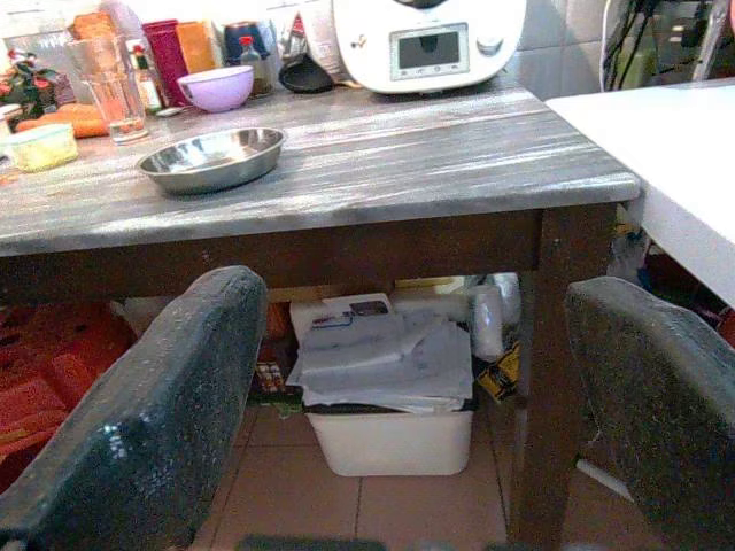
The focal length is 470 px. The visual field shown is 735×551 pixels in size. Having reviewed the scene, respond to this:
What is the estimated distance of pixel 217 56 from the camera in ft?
3.06

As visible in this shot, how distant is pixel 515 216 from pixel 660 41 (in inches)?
20.43

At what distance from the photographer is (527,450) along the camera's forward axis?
567mm

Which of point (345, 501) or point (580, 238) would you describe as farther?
point (345, 501)

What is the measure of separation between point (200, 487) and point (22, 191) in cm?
65.0

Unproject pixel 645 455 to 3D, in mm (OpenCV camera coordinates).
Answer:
(45, 30, 74)

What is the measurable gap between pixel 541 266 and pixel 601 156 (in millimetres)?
108

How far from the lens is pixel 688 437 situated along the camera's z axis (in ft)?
0.21

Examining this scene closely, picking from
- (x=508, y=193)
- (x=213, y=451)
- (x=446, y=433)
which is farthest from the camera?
(x=446, y=433)

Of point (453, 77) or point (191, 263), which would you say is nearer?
point (191, 263)

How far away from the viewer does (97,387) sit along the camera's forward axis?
0.06 m

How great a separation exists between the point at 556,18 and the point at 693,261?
79.8 cm

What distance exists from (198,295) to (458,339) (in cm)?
86.4

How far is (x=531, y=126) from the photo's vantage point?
51.5 centimetres

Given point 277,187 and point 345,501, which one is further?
point 345,501

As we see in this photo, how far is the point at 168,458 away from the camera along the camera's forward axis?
0.199ft

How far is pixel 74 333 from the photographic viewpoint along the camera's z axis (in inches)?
29.13

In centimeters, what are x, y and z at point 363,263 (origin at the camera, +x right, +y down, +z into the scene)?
(-0.3, -0.5, 44.1)

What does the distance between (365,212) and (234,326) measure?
0.31 meters

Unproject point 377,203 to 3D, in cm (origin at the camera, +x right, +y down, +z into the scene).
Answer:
(0.9, -5.3, 38.1)

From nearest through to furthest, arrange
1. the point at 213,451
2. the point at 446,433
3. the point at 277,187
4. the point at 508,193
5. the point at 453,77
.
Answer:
the point at 213,451, the point at 508,193, the point at 277,187, the point at 453,77, the point at 446,433

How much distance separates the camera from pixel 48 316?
793mm

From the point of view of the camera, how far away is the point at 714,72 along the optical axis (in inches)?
24.31
